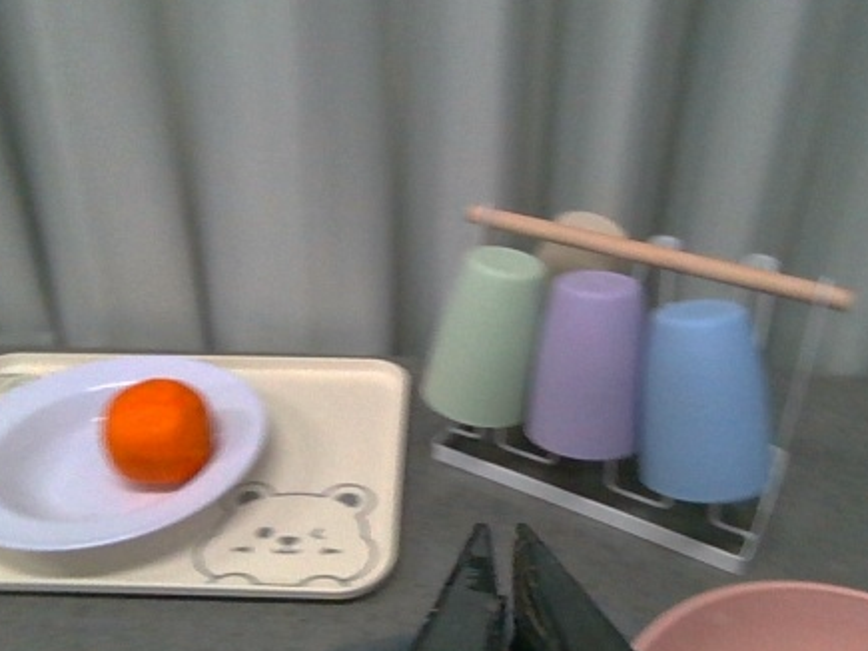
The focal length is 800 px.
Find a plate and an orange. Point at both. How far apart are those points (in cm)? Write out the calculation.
Plate: at (28, 484), depth ≈ 57.6 cm
Orange: at (158, 430), depth ≈ 52.7 cm
Difference across the image ≈ 12.0 cm
Depth difference = 57.6 − 52.7 = 4.9 cm
Distance = √(difference across the image² + depth difference²) = √(12.0² + 4.9²) = 13.0 cm
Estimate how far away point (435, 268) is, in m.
0.72
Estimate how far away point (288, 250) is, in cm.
68.6
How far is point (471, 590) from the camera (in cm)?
8.6
